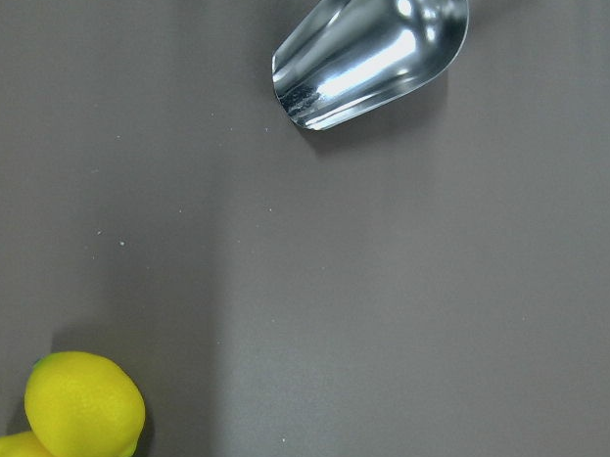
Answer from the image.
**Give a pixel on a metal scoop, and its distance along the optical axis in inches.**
x=372, y=58, 13 inches

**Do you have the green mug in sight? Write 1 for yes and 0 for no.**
0

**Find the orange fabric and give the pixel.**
I can't see the orange fabric here.

